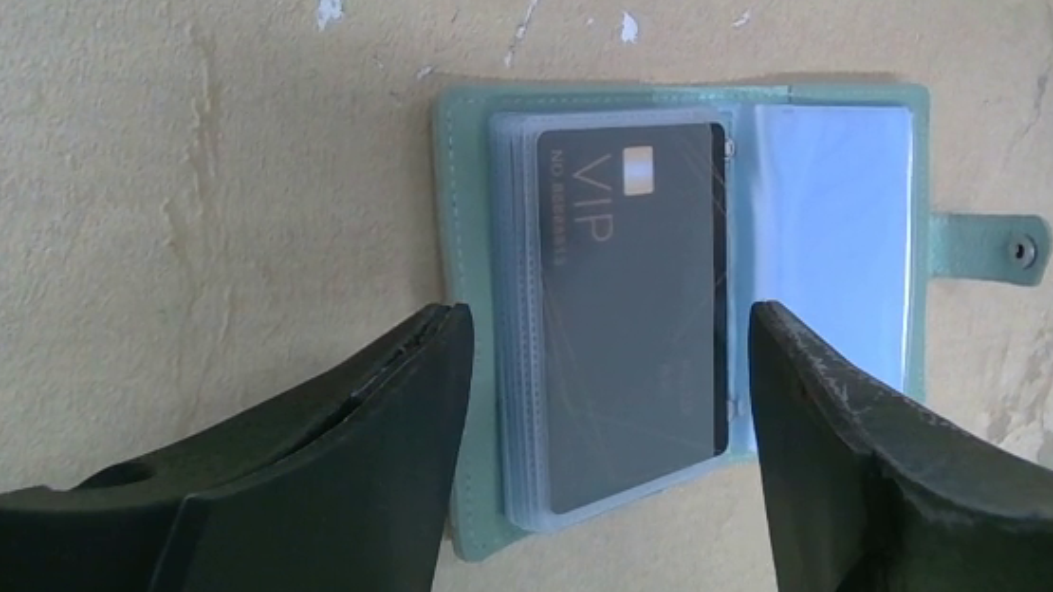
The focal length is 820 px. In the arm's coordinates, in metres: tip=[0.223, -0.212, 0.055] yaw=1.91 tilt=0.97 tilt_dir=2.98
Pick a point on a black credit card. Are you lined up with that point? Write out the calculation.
Black credit card: at (628, 177)
Where the gripper would land if lowered vertically: (528, 299)
Error right in the picture: about 0.025 m
Error up in the picture: about 0.025 m
Picture right, in the arm's axes = (cos(yaw), sin(yaw)) = (cos(1.91), sin(1.91)) = (-0.333, 0.943)
Picture up, in the arm's axes = (-sin(yaw), cos(yaw)) = (-0.943, -0.333)
Move = error right * picture right + error up * picture up = 0.025 * (-0.333, 0.943) + 0.025 * (-0.943, -0.333) = (-0.032, 0.015) m
Goal = tip + move = (0.223, -0.212) + (-0.032, 0.015) = (0.191, -0.197) m
Distance to move = sqrt((-0.032)^2 + 0.015^2) = 0.035 m
Lined up (within 0.02 m)? 0.035 >= 0.02, so no
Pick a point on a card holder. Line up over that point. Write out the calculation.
Card holder: at (746, 200)
Where the gripper would land if lowered vertically: (528, 299)
Error right in the picture: about 0.063 m
Error up in the picture: about 0.020 m
Picture right, in the arm's axes = (cos(yaw), sin(yaw)) = (cos(1.91), sin(1.91)) = (-0.333, 0.943)
Picture up, in the arm's axes = (-sin(yaw), cos(yaw)) = (-0.943, -0.333)
Move = error right * picture right + error up * picture up = 0.063 * (-0.333, 0.943) + 0.020 * (-0.943, -0.333) = (-0.040, 0.053) m
Goal = tip + move = (0.223, -0.212) + (-0.040, 0.053) = (0.183, -0.159) m
Distance to move = sqrt((-0.040)^2 + 0.053^2) = 0.066 m
Lined up before the move (within 0.02 m)? 0.066 >= 0.02, so no
